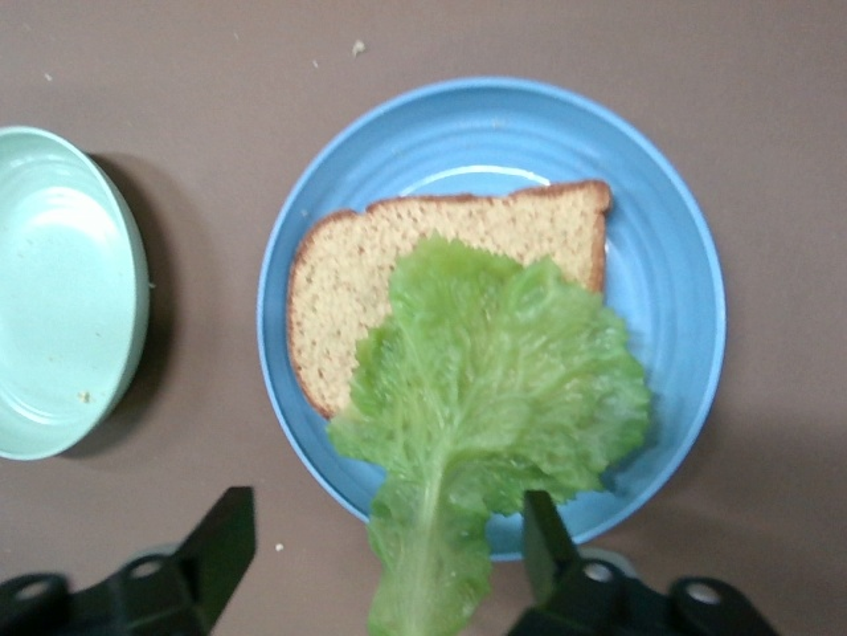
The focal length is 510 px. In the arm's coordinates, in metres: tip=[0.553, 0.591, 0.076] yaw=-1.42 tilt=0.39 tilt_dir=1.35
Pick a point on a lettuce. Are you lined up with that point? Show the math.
Lettuce: pixel (498, 387)
Where the gripper would land: (431, 476)
Gap right in the picture ≈ 0.025 m
Gap up in the picture ≈ 0.035 m
Picture right, in the arm's axes = (cos(yaw), sin(yaw)) = (cos(-1.42), sin(-1.42)) = (0.150, -0.989)
Picture up, in the arm's axes = (-sin(yaw), cos(yaw)) = (0.989, 0.150)
Move = gap right × picture right + gap up × picture up = 0.025 × (0.150, -0.989) + 0.035 × (0.989, 0.150) = (0.038, -0.019) m
Target = tip + move = (0.553, 0.591) + (0.038, -0.019) = (0.591, 0.572) m
Distance to move = √(0.038² + (-0.019)²) = 0.042 m
Lined up (within 0.02 m)? 0.042 ≥ 0.02, so no
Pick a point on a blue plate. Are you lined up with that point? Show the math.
Blue plate: pixel (481, 135)
Where the gripper would land: (431, 476)
Gap right in the picture ≈ 0.014 m
Gap up in the picture ≈ 0.140 m
Picture right, in the arm's axes = (cos(yaw), sin(yaw)) = (cos(-1.42), sin(-1.42)) = (0.150, -0.989)
Picture up, in the arm's axes = (-sin(yaw), cos(yaw)) = (0.989, 0.150)
Move = gap right × picture right + gap up × picture up = 0.014 × (0.150, -0.989) + 0.140 × (0.989, 0.150) = (0.141, 0.007) m
Target = tip + move = (0.553, 0.591) + (0.141, 0.007) = (0.694, 0.598) m
Distance to move = √(0.141² + 0.007²) = 0.141 m
Lined up (within 0.02 m)? 0.141 ≥ 0.02, so no
